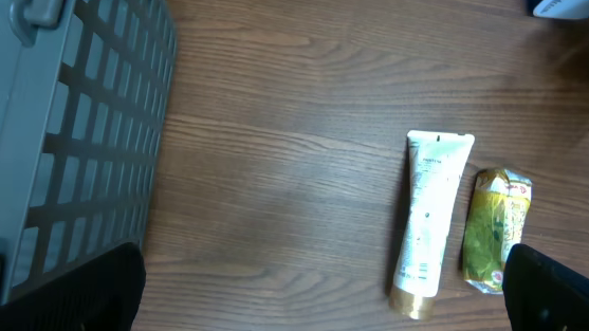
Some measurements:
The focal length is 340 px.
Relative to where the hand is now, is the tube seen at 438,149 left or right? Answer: Hmm, right.
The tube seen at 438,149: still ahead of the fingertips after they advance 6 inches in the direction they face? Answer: yes
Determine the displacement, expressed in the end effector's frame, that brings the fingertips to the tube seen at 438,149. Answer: Move the gripper 5.5 inches to the right, 4.4 inches down and 11.2 inches forward.
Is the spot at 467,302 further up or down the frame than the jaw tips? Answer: The spot at 467,302 is further down in the frame.
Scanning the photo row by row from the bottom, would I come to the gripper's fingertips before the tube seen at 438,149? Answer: Yes.
